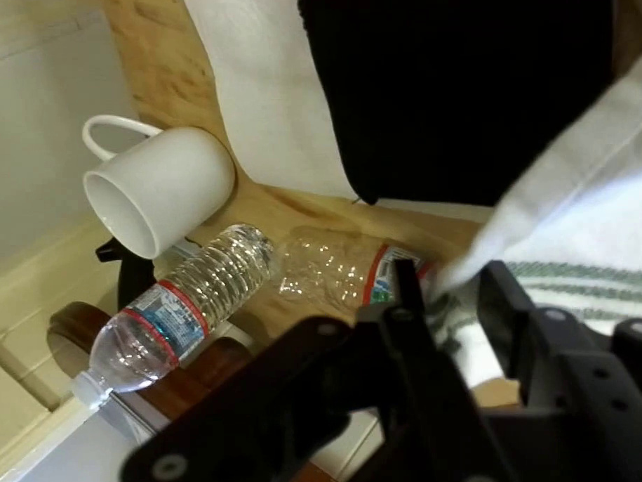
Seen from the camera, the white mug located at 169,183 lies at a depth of 0.409 m.
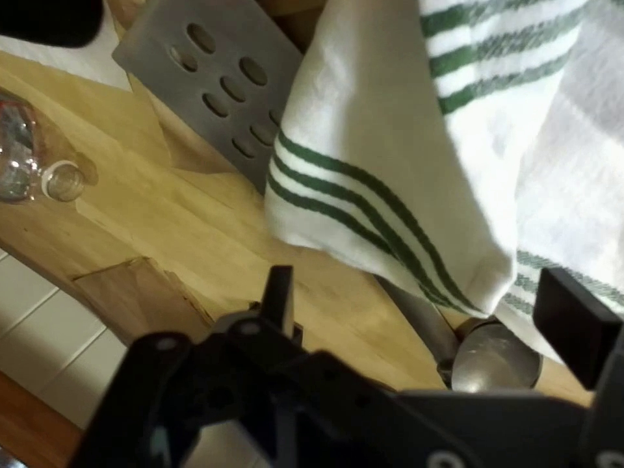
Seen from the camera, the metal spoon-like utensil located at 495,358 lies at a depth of 0.248 m.
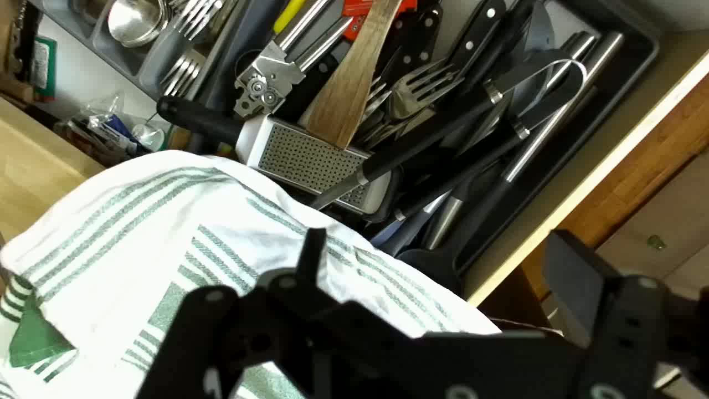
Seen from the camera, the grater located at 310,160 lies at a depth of 0.433 m.
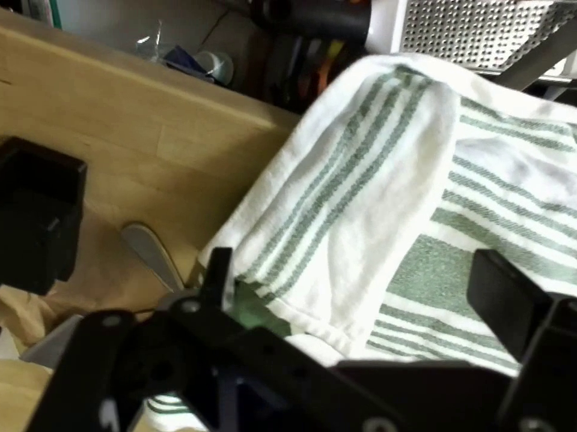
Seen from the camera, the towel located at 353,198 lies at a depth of 0.260 m.
